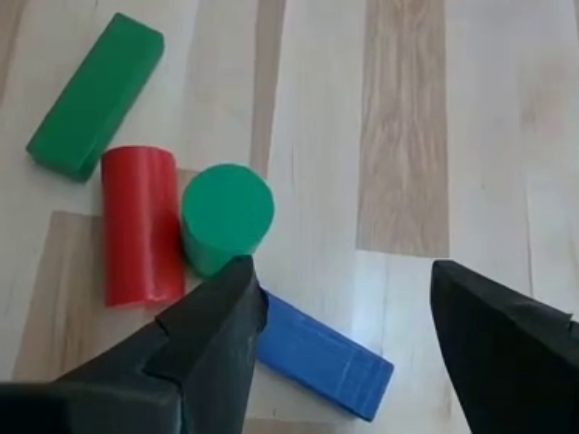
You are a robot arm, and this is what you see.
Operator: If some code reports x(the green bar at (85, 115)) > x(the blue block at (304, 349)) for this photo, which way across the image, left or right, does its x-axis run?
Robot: Left.
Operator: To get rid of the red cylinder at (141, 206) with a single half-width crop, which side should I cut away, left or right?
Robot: Left.
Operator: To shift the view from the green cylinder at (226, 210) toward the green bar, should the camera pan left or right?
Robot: Left.
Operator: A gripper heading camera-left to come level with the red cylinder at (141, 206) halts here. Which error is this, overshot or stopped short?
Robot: Stopped short.
